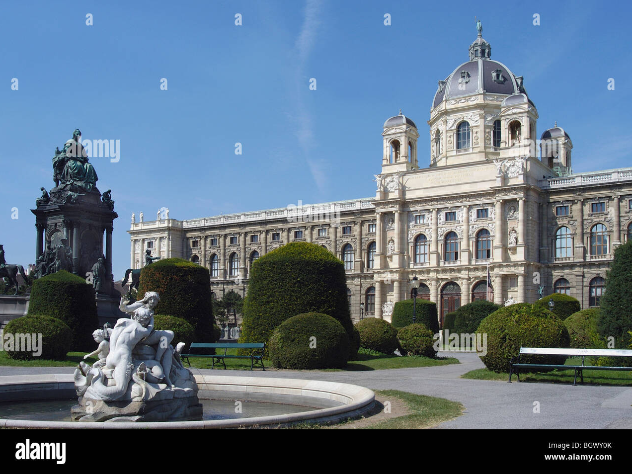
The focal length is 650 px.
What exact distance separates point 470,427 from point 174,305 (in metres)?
16.6

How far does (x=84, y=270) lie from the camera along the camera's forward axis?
26.5 m

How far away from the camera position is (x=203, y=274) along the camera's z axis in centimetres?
2578

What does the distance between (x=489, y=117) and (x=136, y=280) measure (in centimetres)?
4526

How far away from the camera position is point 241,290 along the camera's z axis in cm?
7572

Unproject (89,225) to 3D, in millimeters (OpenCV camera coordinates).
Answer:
(-9274, -457, 26433)

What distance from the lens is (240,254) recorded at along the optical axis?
77.2 m

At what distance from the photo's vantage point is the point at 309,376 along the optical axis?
1809cm

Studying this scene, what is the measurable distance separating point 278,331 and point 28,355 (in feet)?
26.3

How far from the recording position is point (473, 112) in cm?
6650

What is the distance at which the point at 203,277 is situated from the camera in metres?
25.7

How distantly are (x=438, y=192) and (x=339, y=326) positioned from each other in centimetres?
4296

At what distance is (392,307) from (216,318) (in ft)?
59.2

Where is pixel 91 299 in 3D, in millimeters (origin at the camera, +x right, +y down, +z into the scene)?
(-8457, 2365, 24264)

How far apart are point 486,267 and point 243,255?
30314 millimetres

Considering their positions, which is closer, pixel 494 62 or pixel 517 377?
pixel 517 377

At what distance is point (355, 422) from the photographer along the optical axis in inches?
387

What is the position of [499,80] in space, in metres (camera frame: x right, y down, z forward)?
(19.36, -16.53, 68.20)

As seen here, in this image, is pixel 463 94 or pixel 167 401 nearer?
pixel 167 401

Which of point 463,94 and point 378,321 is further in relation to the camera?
point 463,94

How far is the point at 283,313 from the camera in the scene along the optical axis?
2264 centimetres
